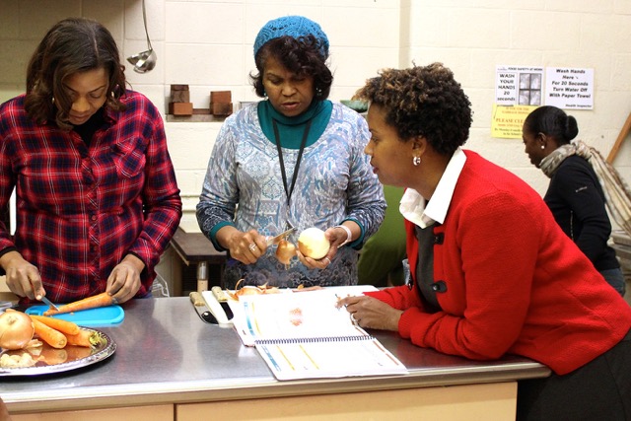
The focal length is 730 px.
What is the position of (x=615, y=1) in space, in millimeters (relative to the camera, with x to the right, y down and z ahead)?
(1755, -1222, 4277)

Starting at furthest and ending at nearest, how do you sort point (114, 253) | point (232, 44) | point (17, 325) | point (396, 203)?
point (232, 44) → point (396, 203) → point (114, 253) → point (17, 325)

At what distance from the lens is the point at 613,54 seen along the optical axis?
430 cm

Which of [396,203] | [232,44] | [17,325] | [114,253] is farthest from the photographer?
[232,44]

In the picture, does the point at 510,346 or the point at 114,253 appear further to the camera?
the point at 114,253

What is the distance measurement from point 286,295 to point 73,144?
70 centimetres

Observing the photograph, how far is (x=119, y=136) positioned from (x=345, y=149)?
650 mm

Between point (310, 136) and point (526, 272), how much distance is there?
2.78 ft

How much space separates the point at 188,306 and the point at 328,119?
27.3 inches

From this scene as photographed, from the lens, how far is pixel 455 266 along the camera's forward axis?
1646 millimetres

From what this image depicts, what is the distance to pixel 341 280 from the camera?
2.23 metres

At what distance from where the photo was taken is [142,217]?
82.6 inches

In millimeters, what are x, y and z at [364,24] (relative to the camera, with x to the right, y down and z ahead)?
(272, -1040, 4086)

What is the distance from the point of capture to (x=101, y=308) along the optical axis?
1923 mm

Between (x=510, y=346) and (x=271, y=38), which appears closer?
(x=510, y=346)

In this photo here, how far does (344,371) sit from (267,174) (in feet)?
2.55

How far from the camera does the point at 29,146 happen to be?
1915mm

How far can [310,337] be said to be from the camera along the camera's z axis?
1.74m

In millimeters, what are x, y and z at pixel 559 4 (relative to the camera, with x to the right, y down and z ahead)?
(1400, -1182, 4199)

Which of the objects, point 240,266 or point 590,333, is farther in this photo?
point 240,266

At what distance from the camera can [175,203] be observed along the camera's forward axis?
212 centimetres

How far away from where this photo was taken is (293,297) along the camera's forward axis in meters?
2.01

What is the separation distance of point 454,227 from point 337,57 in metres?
2.60
